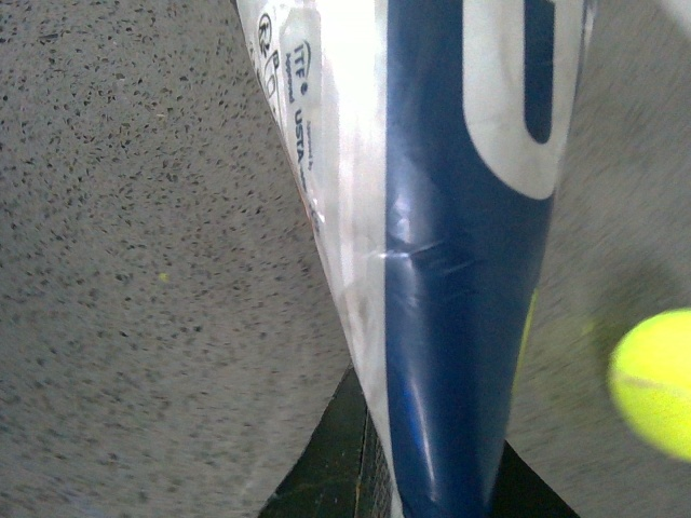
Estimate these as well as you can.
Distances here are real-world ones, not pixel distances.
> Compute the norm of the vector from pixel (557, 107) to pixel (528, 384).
Looks like 17.8 centimeters.
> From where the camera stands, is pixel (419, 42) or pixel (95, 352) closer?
It looks like pixel (419, 42) is nearer.
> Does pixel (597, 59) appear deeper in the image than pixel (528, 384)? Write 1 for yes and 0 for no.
1
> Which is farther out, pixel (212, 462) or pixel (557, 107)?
It would be pixel (212, 462).
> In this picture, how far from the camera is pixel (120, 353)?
Somewhere near 16.9 centimeters.
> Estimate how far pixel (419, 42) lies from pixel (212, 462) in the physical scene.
Just about 17.0 centimeters.
